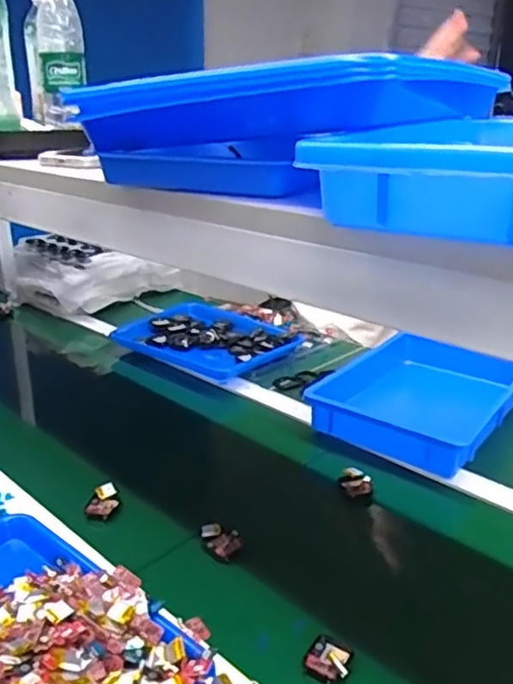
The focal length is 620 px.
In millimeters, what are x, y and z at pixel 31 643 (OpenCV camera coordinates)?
(-187, 250, 511)

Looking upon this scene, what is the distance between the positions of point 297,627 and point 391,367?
1.984 feet

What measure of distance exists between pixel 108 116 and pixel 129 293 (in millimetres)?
997

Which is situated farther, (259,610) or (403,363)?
(403,363)

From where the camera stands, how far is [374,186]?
11.89 inches

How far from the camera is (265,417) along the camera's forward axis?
3.488ft

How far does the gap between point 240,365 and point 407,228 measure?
2.536ft

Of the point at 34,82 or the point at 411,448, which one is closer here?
the point at 411,448

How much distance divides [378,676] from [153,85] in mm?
503

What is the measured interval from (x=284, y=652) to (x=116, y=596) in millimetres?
163

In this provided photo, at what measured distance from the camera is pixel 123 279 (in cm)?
137.3

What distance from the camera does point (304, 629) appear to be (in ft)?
1.96

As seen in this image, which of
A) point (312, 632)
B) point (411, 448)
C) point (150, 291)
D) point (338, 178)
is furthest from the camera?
point (150, 291)

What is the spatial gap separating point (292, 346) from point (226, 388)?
0.570 ft

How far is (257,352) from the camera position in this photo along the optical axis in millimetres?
1139

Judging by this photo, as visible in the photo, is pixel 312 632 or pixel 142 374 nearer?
pixel 312 632

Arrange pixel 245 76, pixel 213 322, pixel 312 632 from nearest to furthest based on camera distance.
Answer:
1. pixel 245 76
2. pixel 312 632
3. pixel 213 322

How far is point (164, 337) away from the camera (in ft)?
3.94

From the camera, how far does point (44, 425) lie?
1677 millimetres

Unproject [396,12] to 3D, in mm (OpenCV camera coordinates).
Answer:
(572, -1352, 2596)

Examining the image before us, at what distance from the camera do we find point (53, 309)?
1.45 metres

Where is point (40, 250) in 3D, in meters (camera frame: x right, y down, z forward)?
(-0.500, -0.211, 1.427)

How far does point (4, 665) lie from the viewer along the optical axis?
1.568 feet
